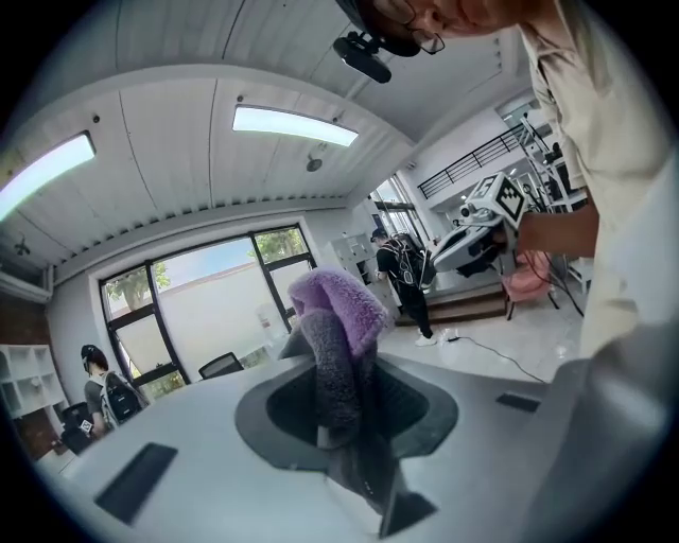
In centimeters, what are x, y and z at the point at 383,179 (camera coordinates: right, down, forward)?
(81.4, -178.3, 276.3)

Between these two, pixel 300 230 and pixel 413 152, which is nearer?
pixel 413 152

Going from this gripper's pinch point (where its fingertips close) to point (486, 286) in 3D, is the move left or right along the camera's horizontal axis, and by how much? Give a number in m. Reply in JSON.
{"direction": "right", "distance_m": 2.197}

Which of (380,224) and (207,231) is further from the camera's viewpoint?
(380,224)

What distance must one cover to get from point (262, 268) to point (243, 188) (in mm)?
1297

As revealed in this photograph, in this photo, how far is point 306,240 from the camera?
9.522 feet

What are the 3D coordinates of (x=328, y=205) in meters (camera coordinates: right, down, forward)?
(-0.262, -1.391, 3.146)

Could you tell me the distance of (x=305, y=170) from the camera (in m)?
2.256

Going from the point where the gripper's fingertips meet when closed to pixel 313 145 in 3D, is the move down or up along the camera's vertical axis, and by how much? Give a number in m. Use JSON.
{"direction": "up", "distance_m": 1.750}

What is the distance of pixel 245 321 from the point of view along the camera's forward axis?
2.163m

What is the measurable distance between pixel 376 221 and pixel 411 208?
1092 millimetres

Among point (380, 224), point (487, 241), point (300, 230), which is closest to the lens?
point (487, 241)

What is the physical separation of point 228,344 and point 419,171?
6.067 meters

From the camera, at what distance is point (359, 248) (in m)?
2.737

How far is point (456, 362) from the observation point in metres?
1.236

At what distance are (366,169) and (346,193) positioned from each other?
0.851 meters

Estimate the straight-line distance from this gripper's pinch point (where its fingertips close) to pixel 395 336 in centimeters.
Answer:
248.0

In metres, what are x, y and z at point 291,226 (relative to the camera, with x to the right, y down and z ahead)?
(-0.947, -0.877, 2.900)

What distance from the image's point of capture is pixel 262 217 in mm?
2427

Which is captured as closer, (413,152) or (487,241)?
(487,241)

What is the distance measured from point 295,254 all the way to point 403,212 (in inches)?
111.50

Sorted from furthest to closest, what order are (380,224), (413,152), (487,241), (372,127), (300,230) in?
(380,224) > (300,230) > (413,152) > (372,127) > (487,241)

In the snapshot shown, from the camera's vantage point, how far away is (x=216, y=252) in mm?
2139

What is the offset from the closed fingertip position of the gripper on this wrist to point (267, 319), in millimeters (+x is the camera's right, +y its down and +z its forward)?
(-1041, 617, 1983)

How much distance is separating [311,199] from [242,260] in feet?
5.559

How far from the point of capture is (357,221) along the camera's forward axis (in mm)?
3476

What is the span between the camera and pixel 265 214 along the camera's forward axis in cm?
245.6
